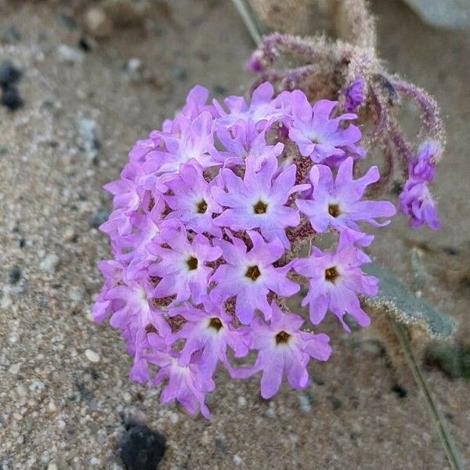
Question: Quick one: is the purple flower seen at (240, 239) under 0.1 meters wide?
(1) Yes
(2) No
Answer: 1

Question: Not the length, the width: how wide is the small pebble seen at (89, 137) in metres?
Answer: 0.004 meters

Question: What's the camera depth reading for the small pebble seen at (89, 137)?
(1) 0.285 meters
(2) 0.157 meters
Answer: 1

Question: Next: overall length of the small pebble seen at (89, 137). Measure in metres.
Answer: 0.010 meters

